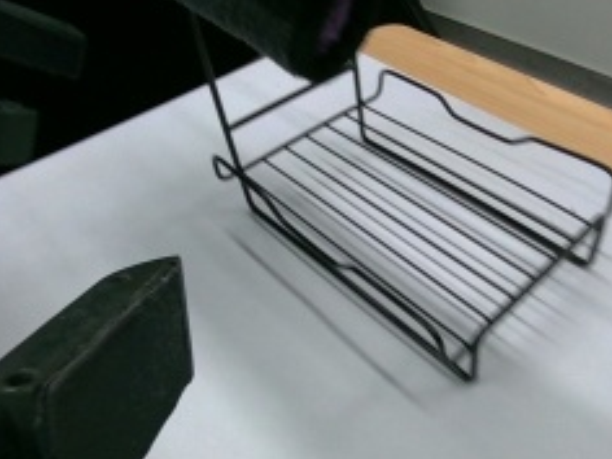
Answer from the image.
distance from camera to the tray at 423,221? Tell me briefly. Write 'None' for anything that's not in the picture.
About 14.2 inches from the camera.
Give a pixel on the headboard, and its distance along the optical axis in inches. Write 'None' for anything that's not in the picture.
None
